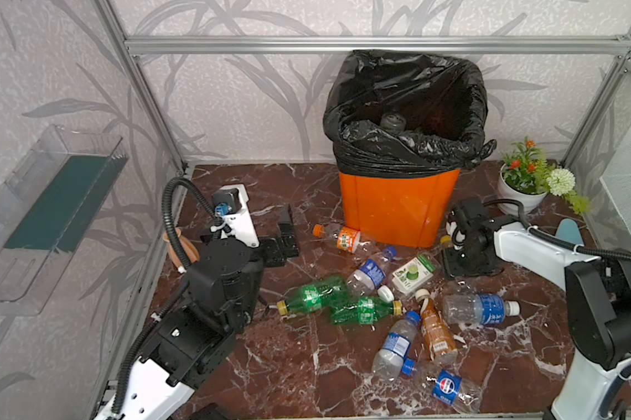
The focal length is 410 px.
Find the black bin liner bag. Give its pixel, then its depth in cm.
(397, 115), 103.8 cm
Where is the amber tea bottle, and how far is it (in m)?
(432, 322), 0.859 m
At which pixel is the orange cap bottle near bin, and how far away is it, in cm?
(350, 240), 99.2 cm
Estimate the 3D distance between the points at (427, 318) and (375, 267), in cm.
16.7
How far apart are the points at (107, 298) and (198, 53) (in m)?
0.61
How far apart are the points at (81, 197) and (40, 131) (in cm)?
18.3
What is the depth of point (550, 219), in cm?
109.4
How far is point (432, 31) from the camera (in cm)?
96.2
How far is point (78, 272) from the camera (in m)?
0.84
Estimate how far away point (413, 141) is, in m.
0.73
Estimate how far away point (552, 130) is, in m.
1.19
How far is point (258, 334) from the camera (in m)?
0.90
